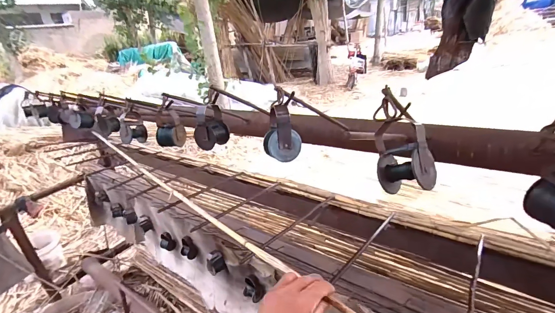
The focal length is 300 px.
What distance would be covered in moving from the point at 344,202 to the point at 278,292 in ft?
1.338

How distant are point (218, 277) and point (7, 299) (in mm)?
1617

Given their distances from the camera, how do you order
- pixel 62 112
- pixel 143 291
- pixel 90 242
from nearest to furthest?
pixel 62 112
pixel 143 291
pixel 90 242

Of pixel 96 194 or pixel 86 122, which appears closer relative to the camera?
pixel 86 122

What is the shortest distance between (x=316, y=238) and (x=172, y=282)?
3.449ft

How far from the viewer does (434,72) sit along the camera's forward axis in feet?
7.814

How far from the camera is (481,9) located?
186.4 centimetres

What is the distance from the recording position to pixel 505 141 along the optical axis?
476mm

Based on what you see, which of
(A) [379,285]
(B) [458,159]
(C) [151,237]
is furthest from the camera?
(C) [151,237]

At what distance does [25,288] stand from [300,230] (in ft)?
6.442

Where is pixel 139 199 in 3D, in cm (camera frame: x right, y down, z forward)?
(-61.7, 19.4, 131.9)

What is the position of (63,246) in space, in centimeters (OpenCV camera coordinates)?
(-160.4, 67.5, 221.0)

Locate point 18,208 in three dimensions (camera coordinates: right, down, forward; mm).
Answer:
(-1251, 251, 1423)

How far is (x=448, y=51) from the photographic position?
2128mm

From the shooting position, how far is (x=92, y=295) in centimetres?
161.0

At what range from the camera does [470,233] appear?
560mm

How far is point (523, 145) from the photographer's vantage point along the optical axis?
17.80 inches

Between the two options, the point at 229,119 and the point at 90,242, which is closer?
the point at 229,119

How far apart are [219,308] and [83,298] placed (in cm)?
101.3

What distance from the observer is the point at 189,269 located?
1.160m

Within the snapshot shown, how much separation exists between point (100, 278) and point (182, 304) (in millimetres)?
473

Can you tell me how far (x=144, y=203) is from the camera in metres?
1.290

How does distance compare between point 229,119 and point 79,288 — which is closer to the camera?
point 229,119
